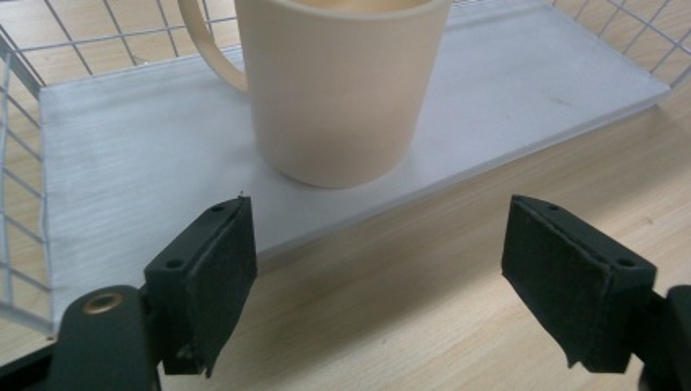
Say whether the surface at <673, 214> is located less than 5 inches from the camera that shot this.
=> No
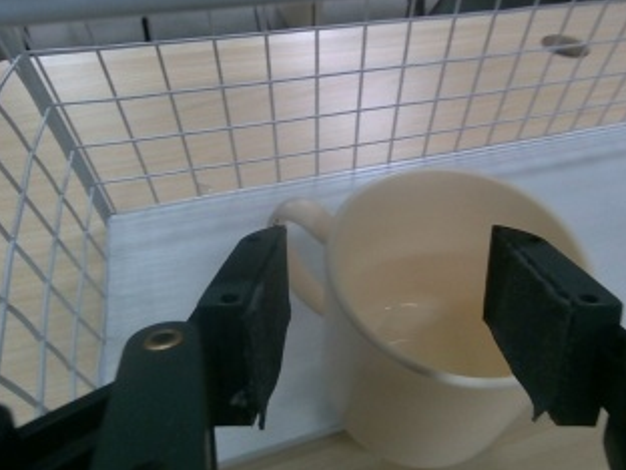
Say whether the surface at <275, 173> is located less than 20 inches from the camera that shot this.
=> Yes
